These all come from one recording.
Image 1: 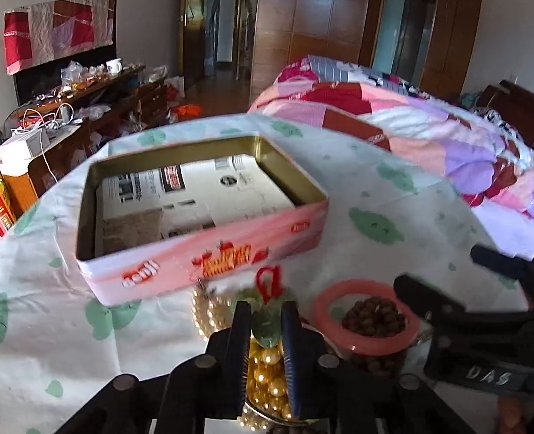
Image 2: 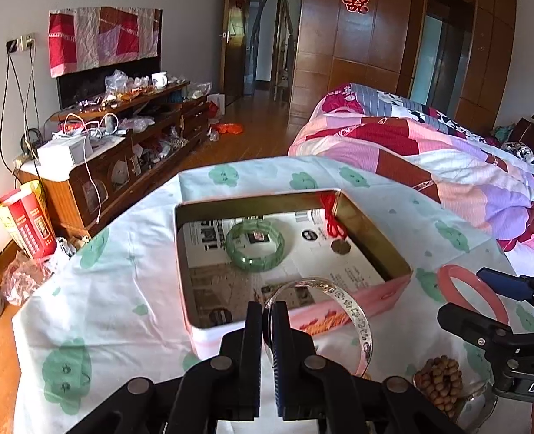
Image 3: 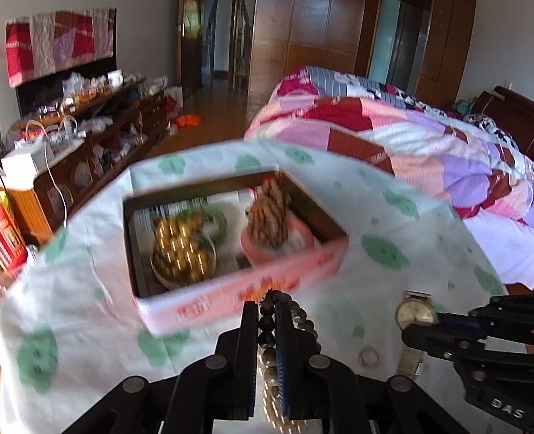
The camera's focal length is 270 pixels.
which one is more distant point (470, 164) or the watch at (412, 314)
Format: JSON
{"answer": "point (470, 164)"}
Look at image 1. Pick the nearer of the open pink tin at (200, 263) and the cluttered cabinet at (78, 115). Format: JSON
{"answer": "open pink tin"}
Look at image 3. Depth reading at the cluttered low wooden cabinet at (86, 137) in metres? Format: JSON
{"answer_m": 1.04}
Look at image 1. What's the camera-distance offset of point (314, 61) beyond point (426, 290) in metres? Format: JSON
{"answer_m": 1.35}
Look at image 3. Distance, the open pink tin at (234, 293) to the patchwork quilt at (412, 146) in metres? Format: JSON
{"answer_m": 0.74}
